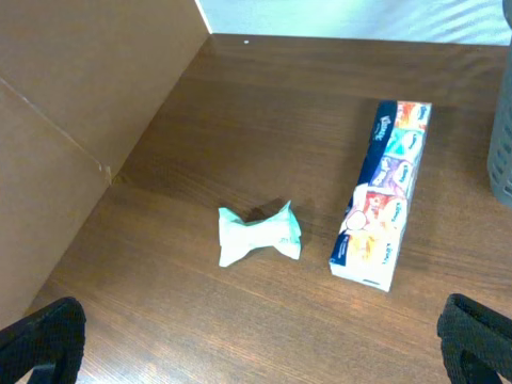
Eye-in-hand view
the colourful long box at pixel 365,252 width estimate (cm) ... 6.8
